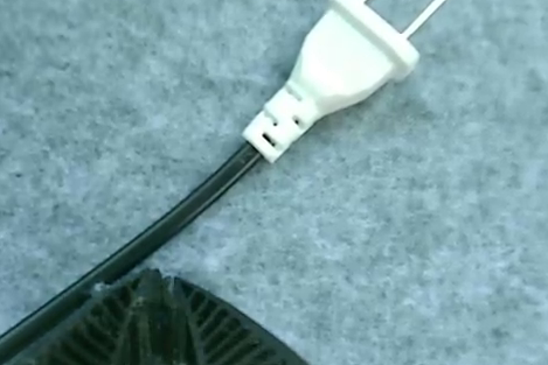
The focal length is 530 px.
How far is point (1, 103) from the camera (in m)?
0.128
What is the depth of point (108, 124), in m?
0.128
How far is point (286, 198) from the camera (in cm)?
12.9
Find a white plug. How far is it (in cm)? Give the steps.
Position in the image: (353, 51)
Endpoints: (305, 40), (379, 87)
Span in pixels = √((379 - 305)² + (87 - 40)²) = 88 px
True span ≈ 2.0 cm
Depth = focal length × true span / span in pixels = 530 × 2.0 / 88 = 12.0 cm
